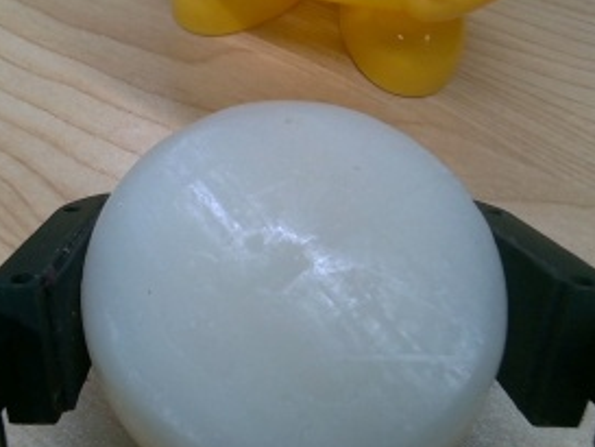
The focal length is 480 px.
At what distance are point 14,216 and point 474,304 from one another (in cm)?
10.2

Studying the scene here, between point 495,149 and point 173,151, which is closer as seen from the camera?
point 173,151

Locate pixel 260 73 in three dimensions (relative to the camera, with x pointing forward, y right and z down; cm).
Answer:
(13.5, -1.1, -4.3)

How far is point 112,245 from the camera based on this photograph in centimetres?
6.8

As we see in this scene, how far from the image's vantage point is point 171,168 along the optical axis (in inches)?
2.78

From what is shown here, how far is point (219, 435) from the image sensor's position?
5.8cm

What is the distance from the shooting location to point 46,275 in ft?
0.210

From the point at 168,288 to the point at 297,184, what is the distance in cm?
2.4

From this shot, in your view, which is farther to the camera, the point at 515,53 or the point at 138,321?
the point at 515,53

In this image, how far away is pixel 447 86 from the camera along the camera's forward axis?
0.139 m

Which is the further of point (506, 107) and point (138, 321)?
point (506, 107)

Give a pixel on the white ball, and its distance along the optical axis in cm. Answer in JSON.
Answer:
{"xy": [295, 284], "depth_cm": 6.4}

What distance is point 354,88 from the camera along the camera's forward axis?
135mm

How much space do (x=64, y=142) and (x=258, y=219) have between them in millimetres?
80

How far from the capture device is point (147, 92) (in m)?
0.129

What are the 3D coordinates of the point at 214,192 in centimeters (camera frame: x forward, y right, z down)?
(6.8, -1.2, -0.4)

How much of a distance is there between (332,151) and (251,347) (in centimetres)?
3.2

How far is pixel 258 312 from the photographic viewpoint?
62mm
